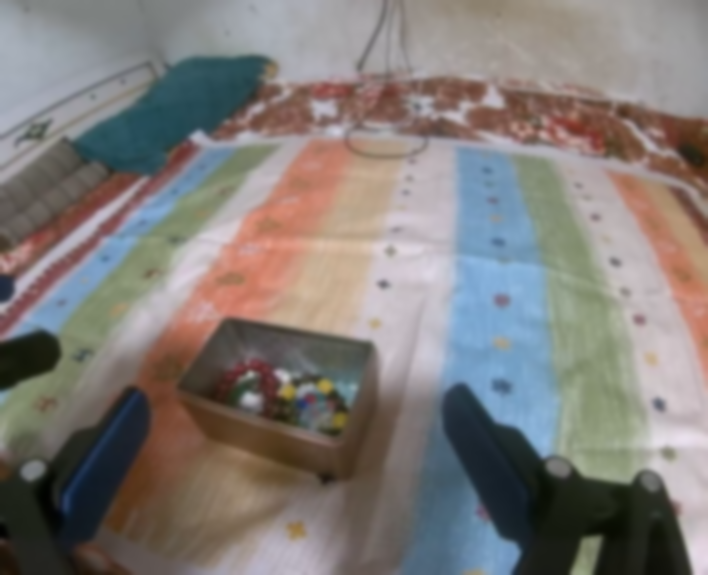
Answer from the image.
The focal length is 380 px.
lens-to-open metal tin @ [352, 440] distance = 257 mm
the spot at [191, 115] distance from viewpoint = 894 mm
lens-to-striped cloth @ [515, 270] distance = 435 mm
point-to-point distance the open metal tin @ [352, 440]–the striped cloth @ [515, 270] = 299 mm
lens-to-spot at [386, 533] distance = 224 mm
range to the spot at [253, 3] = 946 mm
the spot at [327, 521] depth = 235 mm
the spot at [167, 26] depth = 1035 mm
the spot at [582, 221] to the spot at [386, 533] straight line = 537 mm
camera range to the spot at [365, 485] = 263 mm
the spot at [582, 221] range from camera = 524 mm
